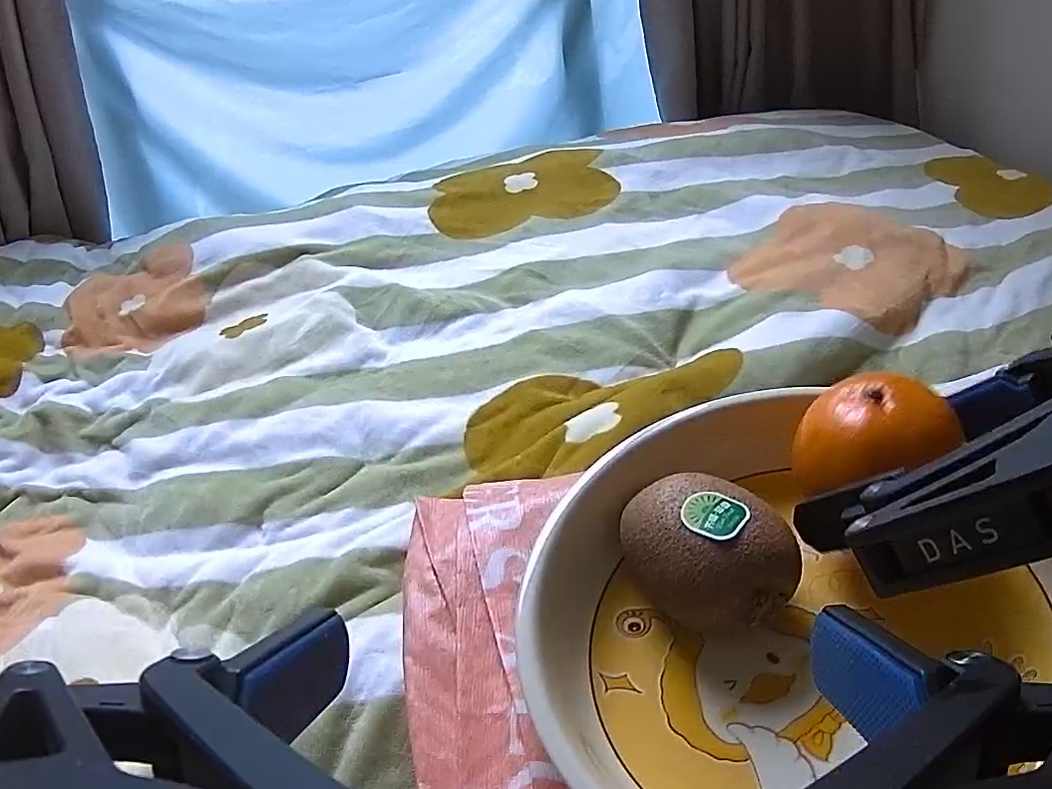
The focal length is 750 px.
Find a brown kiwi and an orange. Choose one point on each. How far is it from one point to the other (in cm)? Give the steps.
Brown kiwi: at (706, 584), depth ≈ 21.8 cm
Orange: at (878, 422), depth ≈ 22.1 cm
Gap in the image plane ≈ 7.5 cm
Depth gap = 22.1 − 21.8 = 0.3 cm
Total distance = √(gap in the image plane² + depth gap²) = √(7.5² + 0.3²) = 7.5 cm
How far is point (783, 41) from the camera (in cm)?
129.9
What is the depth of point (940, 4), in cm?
115.1
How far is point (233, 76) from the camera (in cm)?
118.3
